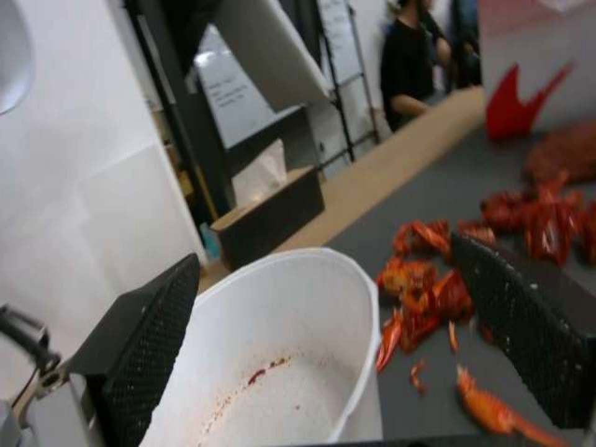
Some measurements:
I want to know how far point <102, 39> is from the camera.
66.4 cm
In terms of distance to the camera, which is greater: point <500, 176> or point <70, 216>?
Point <70, 216>
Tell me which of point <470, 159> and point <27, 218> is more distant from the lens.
Point <27, 218>
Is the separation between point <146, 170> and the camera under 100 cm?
Yes
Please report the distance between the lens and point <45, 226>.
66.8 cm
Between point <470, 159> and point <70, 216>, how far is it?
86.3 cm
